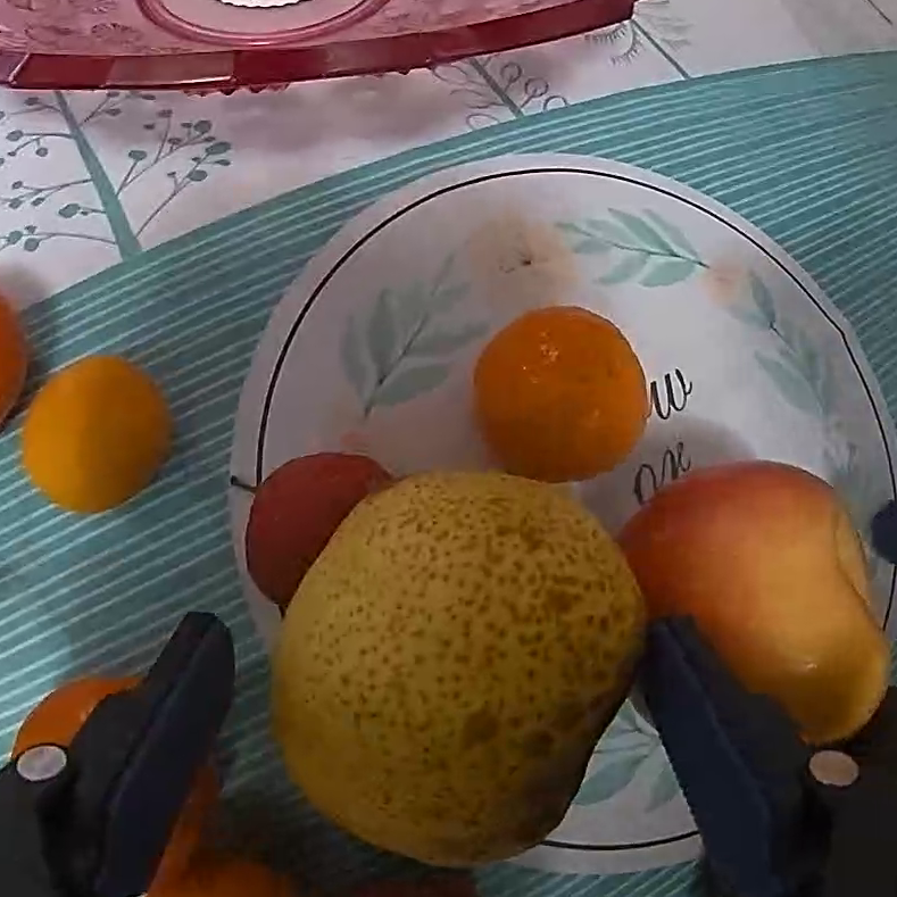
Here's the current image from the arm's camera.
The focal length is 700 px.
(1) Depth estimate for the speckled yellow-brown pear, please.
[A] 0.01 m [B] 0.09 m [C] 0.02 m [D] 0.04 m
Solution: B
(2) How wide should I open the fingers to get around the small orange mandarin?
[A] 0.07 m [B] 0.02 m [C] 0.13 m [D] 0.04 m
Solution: D
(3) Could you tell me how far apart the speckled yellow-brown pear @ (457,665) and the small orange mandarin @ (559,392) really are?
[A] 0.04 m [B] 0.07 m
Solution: B
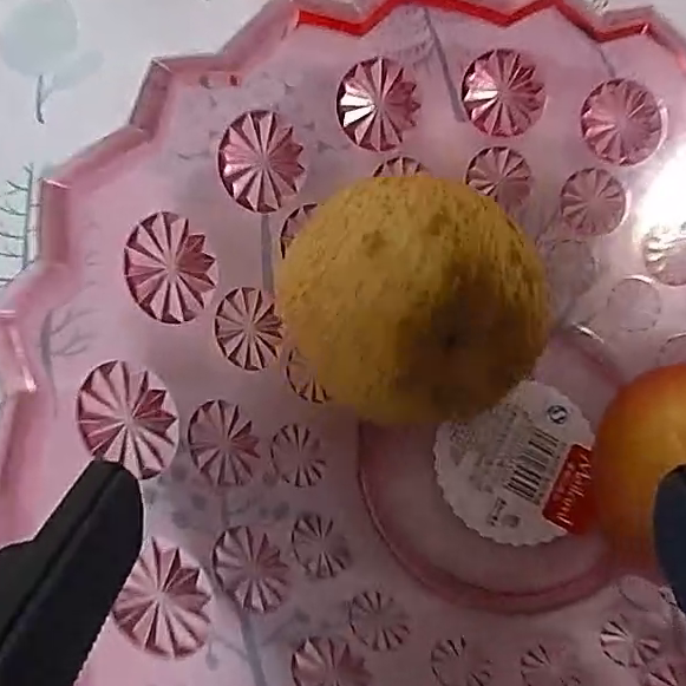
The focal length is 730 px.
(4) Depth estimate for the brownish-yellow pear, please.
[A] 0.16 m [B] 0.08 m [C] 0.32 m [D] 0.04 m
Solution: A
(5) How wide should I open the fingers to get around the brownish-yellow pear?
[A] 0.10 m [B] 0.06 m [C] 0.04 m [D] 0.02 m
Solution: B
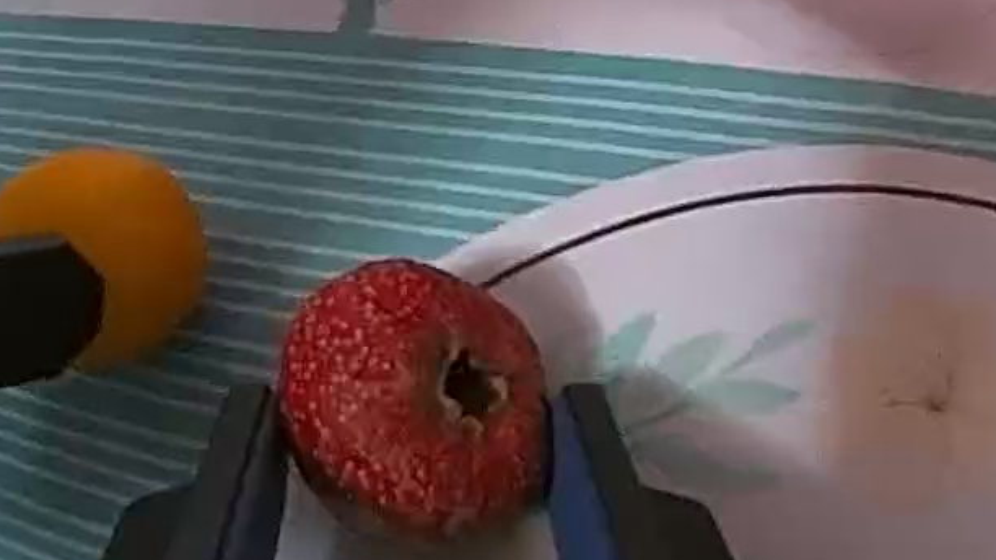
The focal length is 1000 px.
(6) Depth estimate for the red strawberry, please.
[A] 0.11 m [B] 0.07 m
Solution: A
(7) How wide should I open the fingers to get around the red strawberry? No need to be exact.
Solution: 0.03 m
